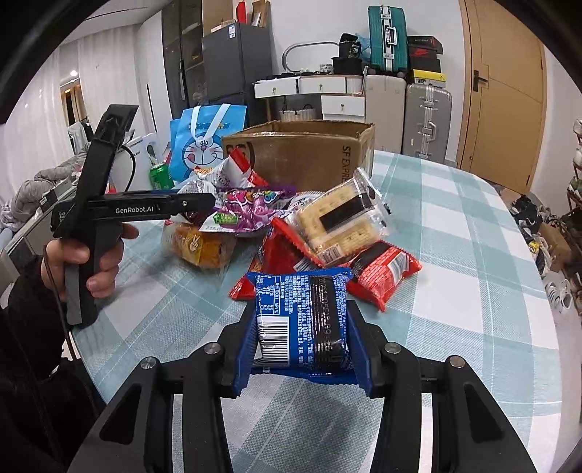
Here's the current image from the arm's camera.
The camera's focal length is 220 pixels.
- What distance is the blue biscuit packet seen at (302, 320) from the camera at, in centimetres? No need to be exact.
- about 10 centimetres
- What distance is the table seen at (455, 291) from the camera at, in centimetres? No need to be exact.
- about 19 centimetres
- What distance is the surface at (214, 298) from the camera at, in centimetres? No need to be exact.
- about 20 centimetres
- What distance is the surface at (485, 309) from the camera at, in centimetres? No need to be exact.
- about 16 centimetres
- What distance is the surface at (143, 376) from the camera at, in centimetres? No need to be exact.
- about 5 centimetres
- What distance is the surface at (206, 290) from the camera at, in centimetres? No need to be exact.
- about 21 centimetres
